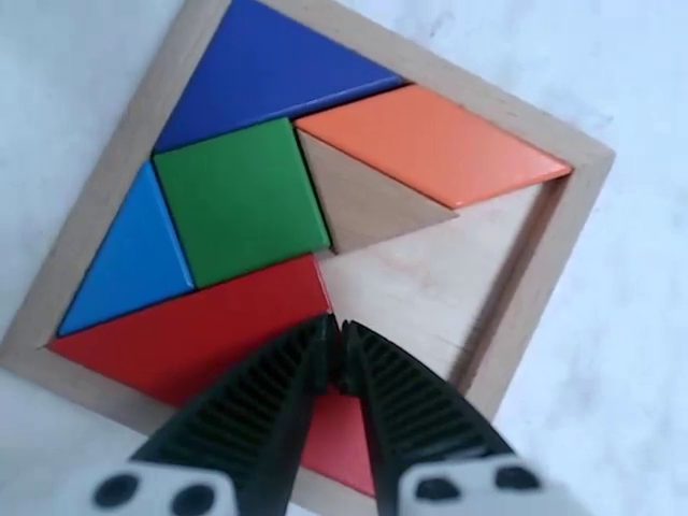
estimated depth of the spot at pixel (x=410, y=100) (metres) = 0.14
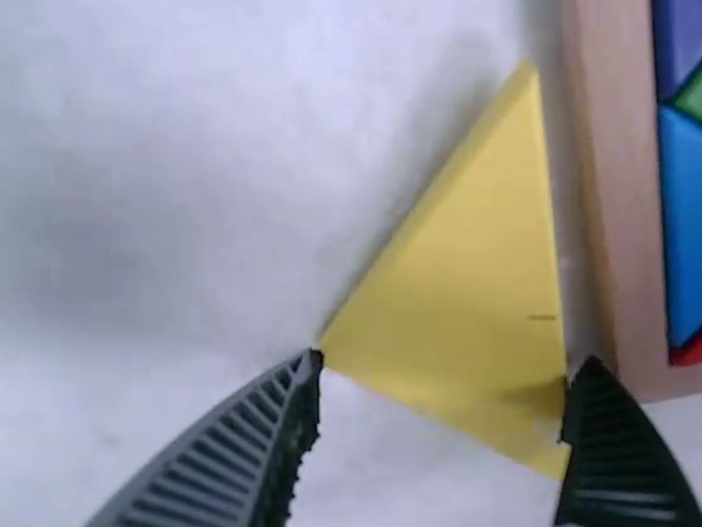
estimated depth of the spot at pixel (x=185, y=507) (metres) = 0.08
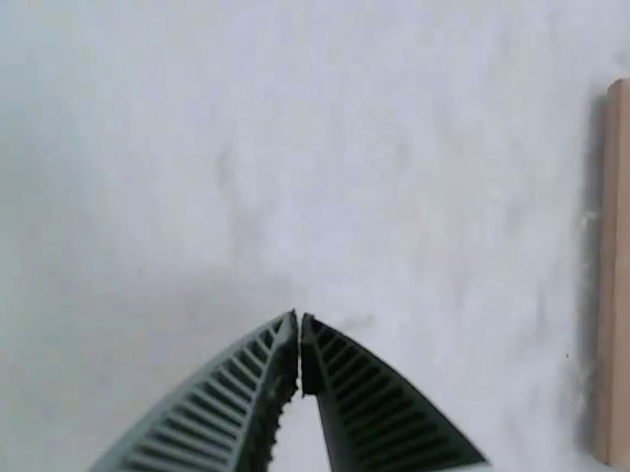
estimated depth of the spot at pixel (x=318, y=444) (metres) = 0.16
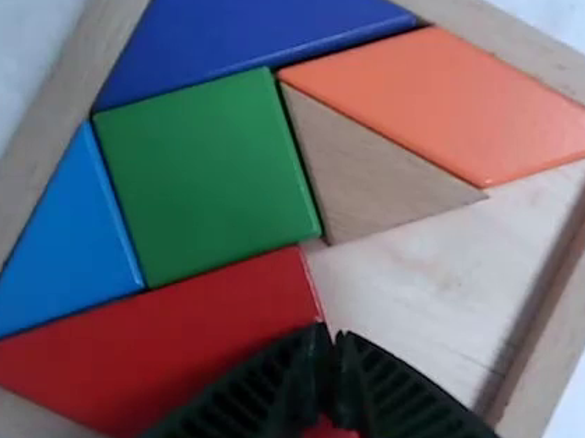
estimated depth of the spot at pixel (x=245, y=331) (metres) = 0.14
